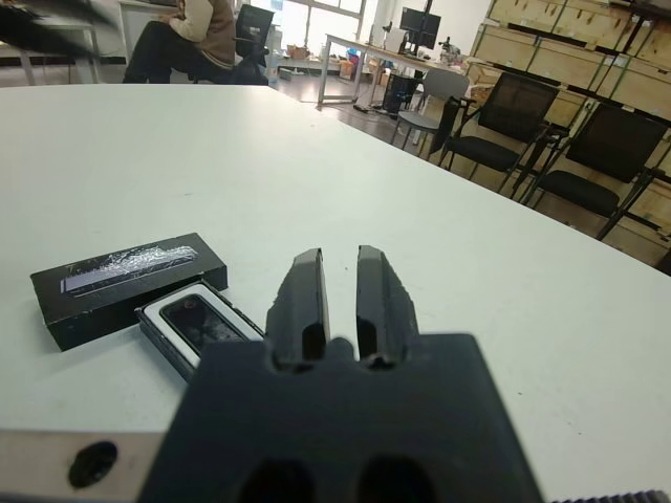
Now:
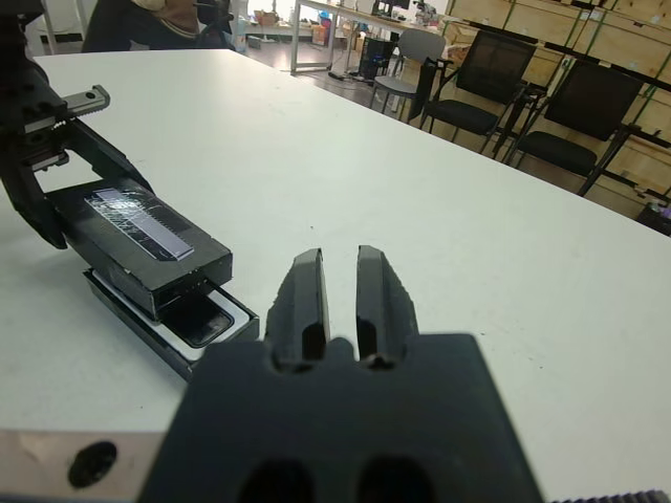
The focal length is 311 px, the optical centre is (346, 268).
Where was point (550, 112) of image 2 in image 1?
[572, 152]
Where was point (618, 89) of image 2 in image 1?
[641, 133]
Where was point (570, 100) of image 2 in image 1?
[592, 141]
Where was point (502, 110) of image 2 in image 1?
[524, 148]
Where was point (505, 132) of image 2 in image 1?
[526, 170]
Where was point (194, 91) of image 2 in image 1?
[235, 127]
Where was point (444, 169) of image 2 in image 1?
[472, 212]
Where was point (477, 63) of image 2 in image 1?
[500, 103]
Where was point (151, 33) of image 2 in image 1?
[191, 62]
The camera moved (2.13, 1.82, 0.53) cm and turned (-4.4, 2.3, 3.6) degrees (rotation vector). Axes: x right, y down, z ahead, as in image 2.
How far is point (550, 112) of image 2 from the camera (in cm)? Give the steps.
Same point in image 1: (572, 152)
Lens distortion: small
Corrected for the turn = (572, 152) rotated by (4.4, -2.3, -3.6) degrees = (552, 114)
Parallax in x = 552 - 550 = 2 px, too small to triangulate
Estimated depth ≈ 259.4 cm
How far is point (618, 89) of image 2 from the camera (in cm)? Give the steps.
Same point in image 1: (641, 133)
Lens distortion: too large to triangulate
Estimated depth ≈ 229.5 cm
